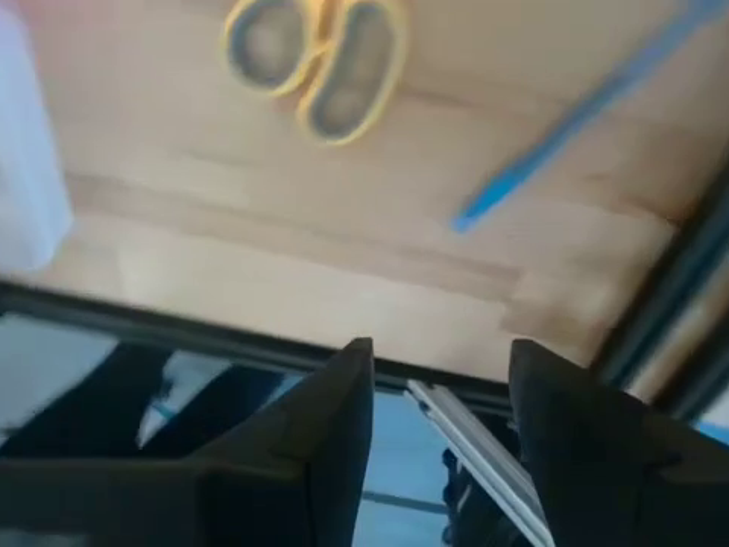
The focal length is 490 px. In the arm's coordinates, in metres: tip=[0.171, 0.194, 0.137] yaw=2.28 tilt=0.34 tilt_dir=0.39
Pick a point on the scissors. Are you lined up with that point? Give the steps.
Scissors: pixel (324, 37)
Spot straight below the gripper: (457, 112)
Offset right in the image ≈ -0.057 m
Offset up in the image ≈ 0.032 m
Image right, in the arm's axes = (cos(yaw), sin(yaw)) = (cos(2.28), sin(2.28)) = (-0.651, 0.759)
Image up, in the arm's axes = (-sin(yaw), cos(yaw)) = (-0.759, -0.651)
Move = offset right * image right + offset up * image up = -0.057 * (-0.651, 0.759) + 0.032 * (-0.759, -0.651) = (0.013, -0.064) m
Goal = tip + move = (0.171, 0.194) + (0.013, -0.064) = (0.184, 0.130) m
Length of the move = sqrt(0.013^2 + (-0.064)^2) = 0.065 m
Lined up (within 0.02 m)? 0.065 >= 0.02, so no
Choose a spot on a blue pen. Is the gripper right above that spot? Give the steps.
Blue pen: pixel (688, 25)
Spot straight below the gripper: (457, 112)
Offset right in the image ≈ 0.086 m
Offset up in the image ≈ 0.039 m
Image right, in the arm's axes = (cos(yaw), sin(yaw)) = (cos(2.28), sin(2.28)) = (-0.651, 0.759)
Image up, in the arm's axes = (-sin(yaw), cos(yaw)) = (-0.759, -0.651)
Move = offset right * image right + offset up * image up = 0.086 * (-0.651, 0.759) + 0.039 * (-0.759, -0.651) = (-0.086, 0.040) m
Goal = tip + move = (0.171, 0.194) + (-0.086, 0.040) = (0.085, 0.234) m
Length of the move = sqrt((-0.086)^2 + 0.040^2) = 0.095 m
Lined up (within 0.02 m)? 0.095 >= 0.02, so no
